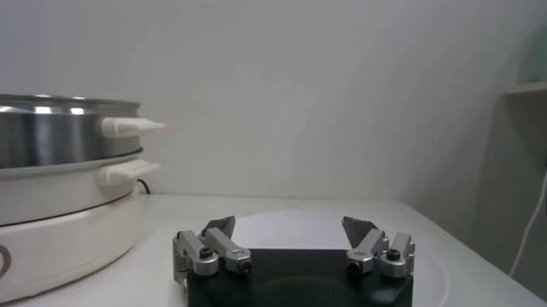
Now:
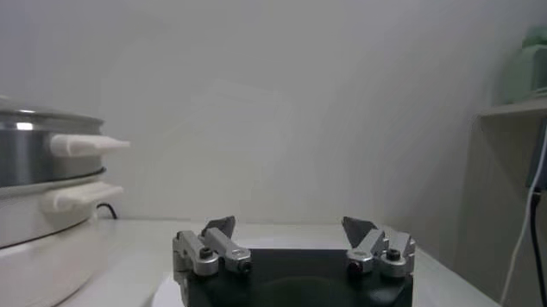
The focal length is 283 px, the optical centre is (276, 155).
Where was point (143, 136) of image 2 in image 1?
[170, 117]
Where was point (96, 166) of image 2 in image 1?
[137, 145]
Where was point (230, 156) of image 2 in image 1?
[252, 135]
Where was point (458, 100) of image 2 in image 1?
[481, 78]
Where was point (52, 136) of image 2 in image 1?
[102, 119]
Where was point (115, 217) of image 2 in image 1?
[148, 192]
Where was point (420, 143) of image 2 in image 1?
[439, 122]
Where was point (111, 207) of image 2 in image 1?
[145, 183]
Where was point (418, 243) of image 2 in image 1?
[433, 220]
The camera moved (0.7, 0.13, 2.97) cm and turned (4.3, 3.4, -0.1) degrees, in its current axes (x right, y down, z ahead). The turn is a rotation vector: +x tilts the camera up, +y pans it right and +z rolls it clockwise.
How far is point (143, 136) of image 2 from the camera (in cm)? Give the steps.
Match in image 1: (170, 117)
Lens distortion: small
With the camera's turn undone = (170, 117) rotated by (-4.3, -3.4, 0.1) degrees = (151, 138)
Disparity in x = 151 - 143 = 8 px, too small to triangulate
Estimated depth ≈ 65.4 cm
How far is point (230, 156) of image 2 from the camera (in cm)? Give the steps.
Match in image 1: (252, 135)
Lens distortion: small
With the camera's turn undone = (252, 135) rotated by (-4.3, -3.4, 0.1) degrees = (235, 156)
Disparity in x = 235 - 230 = 5 px, too small to triangulate
Estimated depth ≈ 66.4 cm
